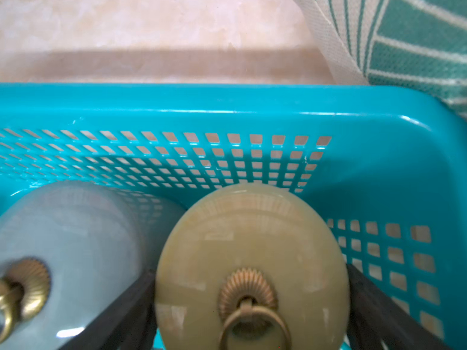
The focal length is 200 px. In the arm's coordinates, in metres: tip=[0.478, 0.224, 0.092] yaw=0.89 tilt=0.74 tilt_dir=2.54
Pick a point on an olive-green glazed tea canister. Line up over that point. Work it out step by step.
Olive-green glazed tea canister: at (251, 239)
Where the gripper would land: (247, 282)
Offset right in the picture ≈ 0.003 m
Offset up in the picture ≈ 0.020 m
Picture right, in the arm's axes = (cos(yaw), sin(yaw)) = (cos(0.89), sin(0.89)) = (0.629, 0.777)
Picture up, in the arm's axes = (-sin(yaw), cos(yaw)) = (-0.777, 0.629)
Move = offset right * picture right + offset up * picture up = 0.003 * (0.629, 0.777) + 0.020 * (-0.777, 0.629) = (-0.014, 0.015) m
New position = tip + move = (0.478, 0.224) + (-0.014, 0.015) = (0.464, 0.239) m
Length of the move = sqrt((-0.014)^2 + 0.015^2) = 0.021 m
Lined up before the move (within 0.02 m)? 0.021 >= 0.02, so no
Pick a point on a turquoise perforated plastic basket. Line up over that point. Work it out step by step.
Turquoise perforated plastic basket: at (239, 105)
Where the gripper would land: (247, 282)
Offset right in the picture ≈ -0.002 m
Offset up in the picture ≈ 0.071 m
Picture right, in the arm's axes = (cos(yaw), sin(yaw)) = (cos(0.89), sin(0.89)) = (0.629, 0.777)
Picture up, in the arm's axes = (-sin(yaw), cos(yaw)) = (-0.777, 0.629)
Move = offset right * picture right + offset up * picture up = -0.002 * (0.629, 0.777) + 0.071 * (-0.777, 0.629) = (-0.056, 0.043) m
New position = tip + move = (0.478, 0.224) + (-0.056, 0.043) = (0.422, 0.267) m
Length of the move = sqrt((-0.056)^2 + 0.043^2) = 0.071 m
Lined up before the move (within 0.02 m)? 0.071 >= 0.02, so no
